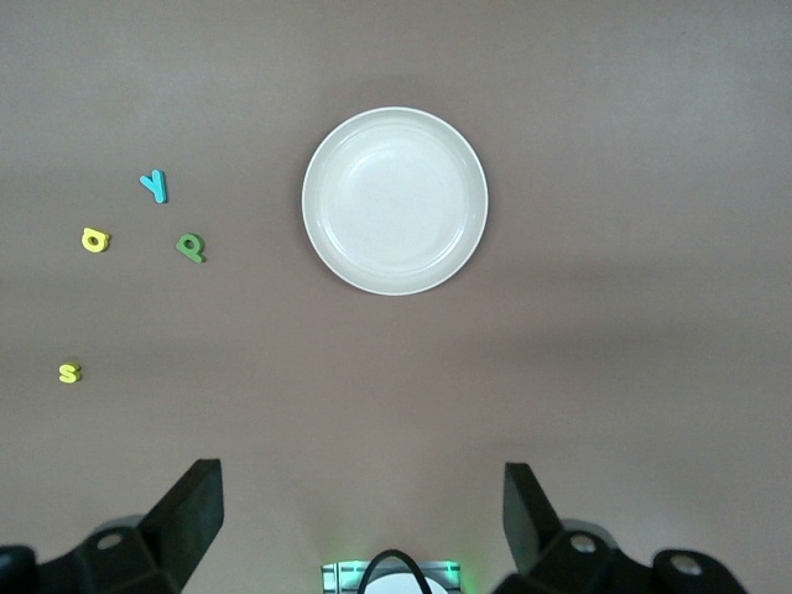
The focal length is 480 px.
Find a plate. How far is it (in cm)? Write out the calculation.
Location: (394, 186)
Endpoints: (394, 107), (394, 295)
Apparent size = 295 − 107 = 188 px
Actual size ≈ 19.9 cm
Distance = focal length × actual size / apparent size = 480 × 19.9 / 188 = 50.8 cm
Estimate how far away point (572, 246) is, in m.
0.549
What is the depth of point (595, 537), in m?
0.106
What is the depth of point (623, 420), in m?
0.613
